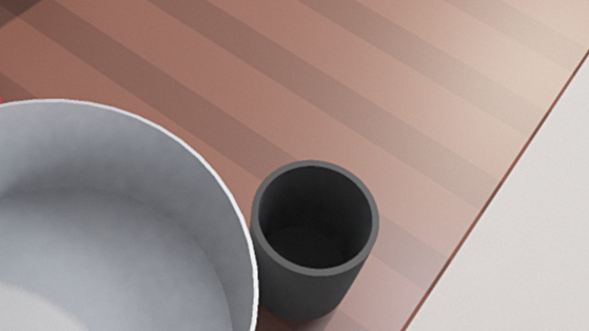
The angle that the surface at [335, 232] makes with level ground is 87°.
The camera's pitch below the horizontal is 59°.
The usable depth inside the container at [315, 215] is 0.055 m.
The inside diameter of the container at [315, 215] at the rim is 0.047 m.
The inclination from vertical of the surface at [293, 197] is 2°.
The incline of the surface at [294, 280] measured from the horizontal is 89°.
